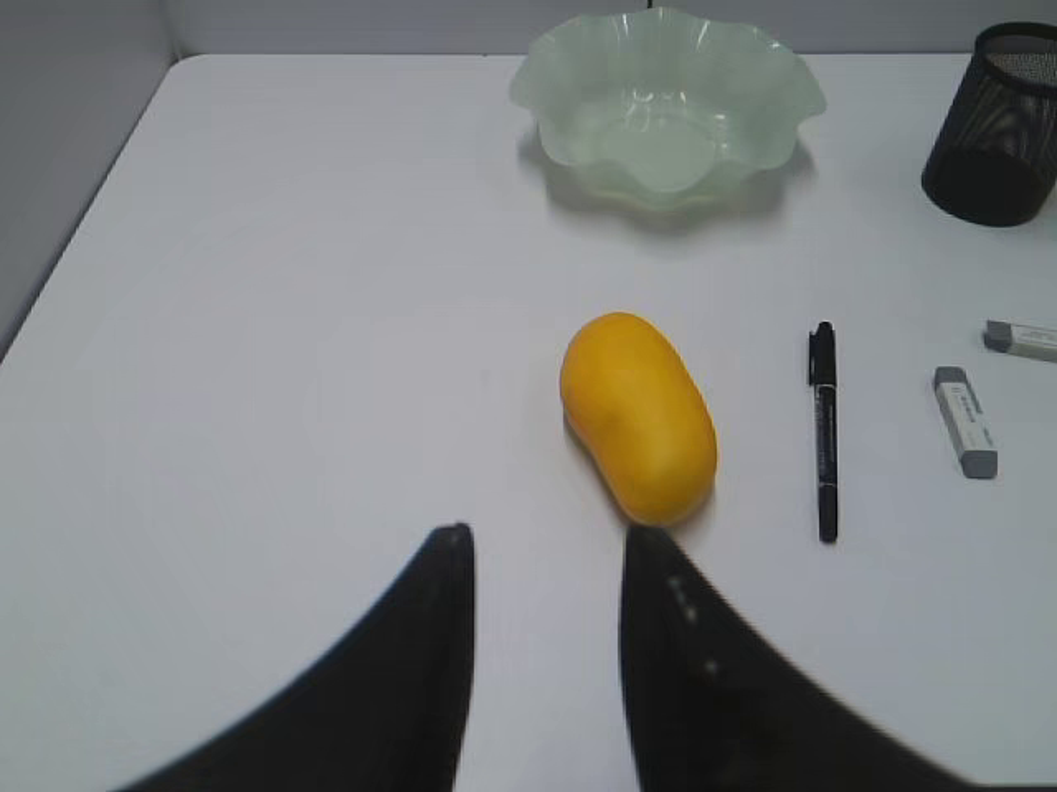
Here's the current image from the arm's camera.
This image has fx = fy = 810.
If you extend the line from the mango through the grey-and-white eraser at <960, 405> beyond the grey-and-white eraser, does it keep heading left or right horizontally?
right
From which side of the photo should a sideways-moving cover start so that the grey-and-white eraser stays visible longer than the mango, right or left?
left
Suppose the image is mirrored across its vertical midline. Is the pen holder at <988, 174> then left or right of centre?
left
